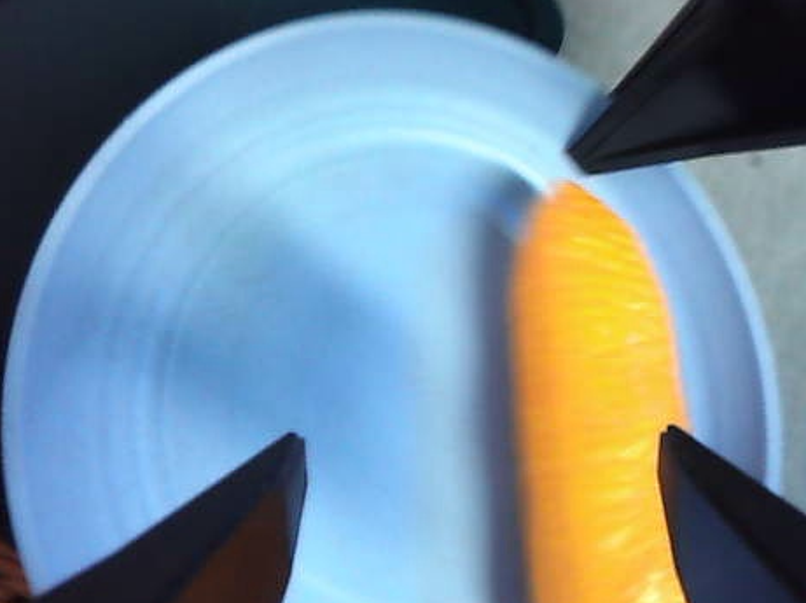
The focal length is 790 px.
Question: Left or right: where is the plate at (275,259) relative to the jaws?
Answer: left

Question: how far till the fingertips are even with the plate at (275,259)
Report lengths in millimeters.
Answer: 121

